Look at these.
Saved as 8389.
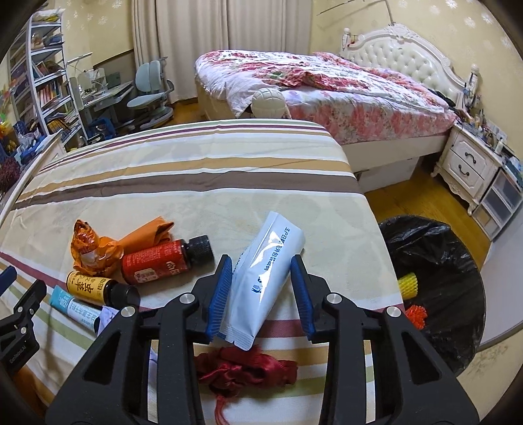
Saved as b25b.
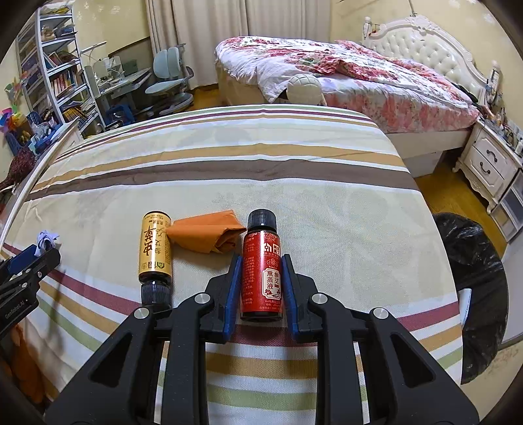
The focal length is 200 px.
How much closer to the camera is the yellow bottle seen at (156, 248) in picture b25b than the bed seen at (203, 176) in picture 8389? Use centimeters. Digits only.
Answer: 9.7
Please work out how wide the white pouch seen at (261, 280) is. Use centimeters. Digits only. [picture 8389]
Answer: 2.9
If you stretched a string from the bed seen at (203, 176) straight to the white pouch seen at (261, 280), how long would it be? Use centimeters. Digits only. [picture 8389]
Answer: 14.6
